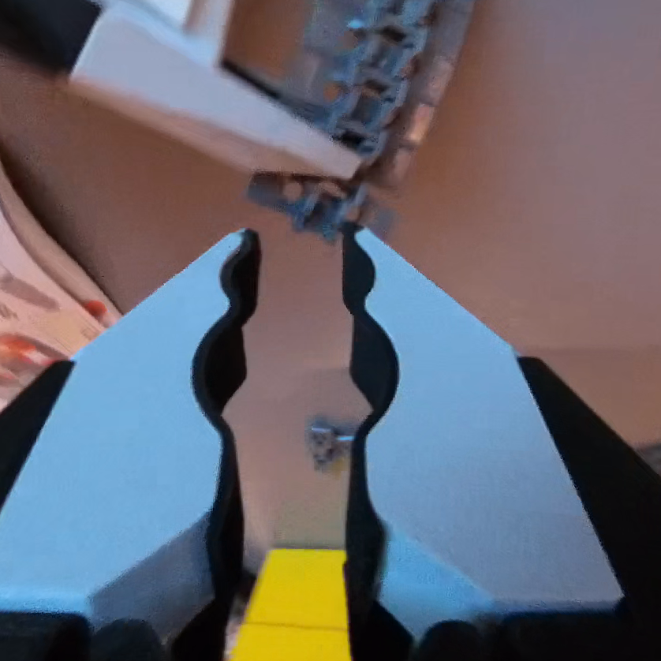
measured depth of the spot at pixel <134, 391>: 9 cm
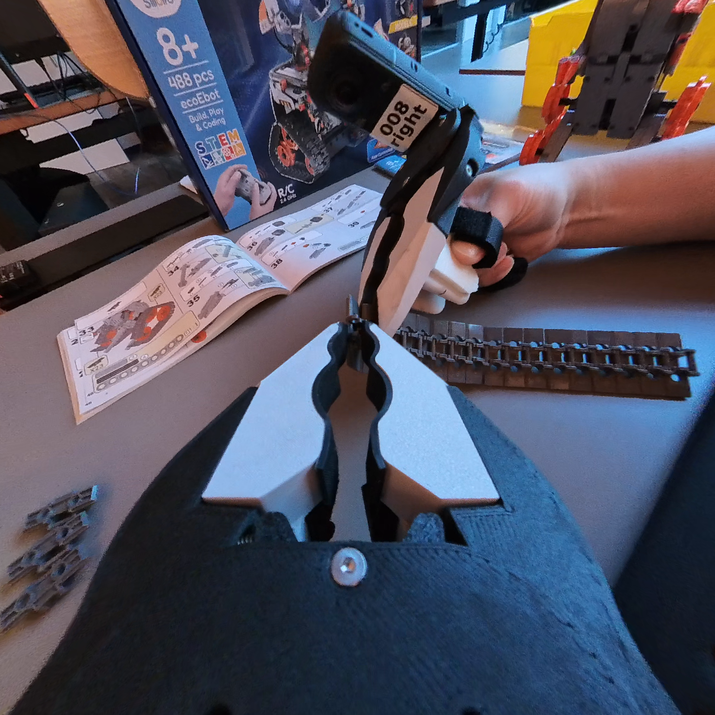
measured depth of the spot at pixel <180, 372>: 23 cm
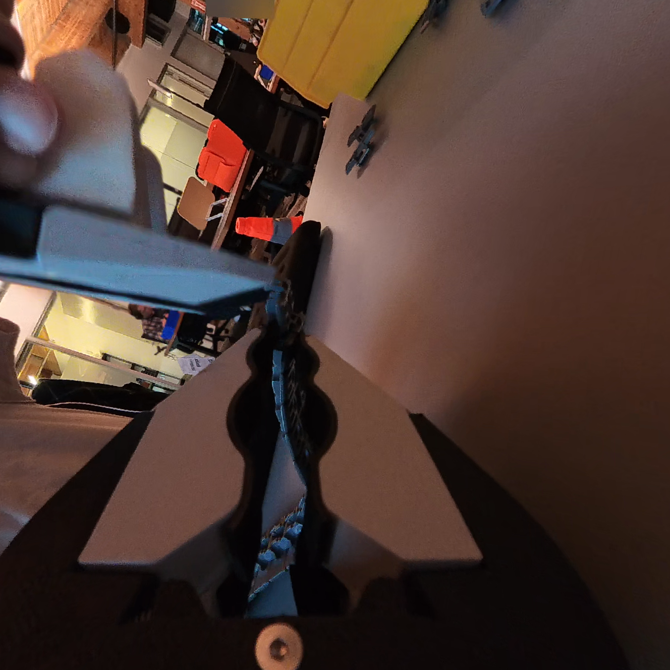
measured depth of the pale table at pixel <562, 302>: 12 cm
